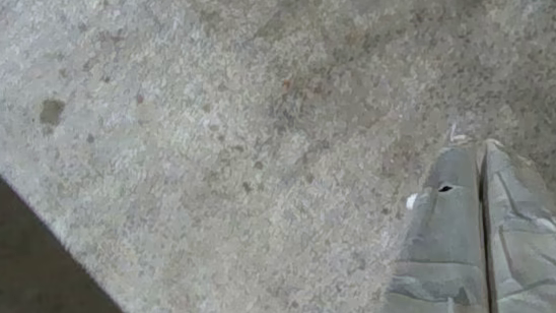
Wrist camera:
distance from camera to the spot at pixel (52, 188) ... 60 centimetres
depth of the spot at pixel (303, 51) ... 53 centimetres
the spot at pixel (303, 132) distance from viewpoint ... 54 centimetres
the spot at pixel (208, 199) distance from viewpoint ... 56 centimetres
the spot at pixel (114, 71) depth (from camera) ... 57 centimetres
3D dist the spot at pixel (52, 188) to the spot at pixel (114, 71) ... 11 centimetres
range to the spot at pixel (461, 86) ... 51 centimetres
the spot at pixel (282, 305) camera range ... 56 centimetres
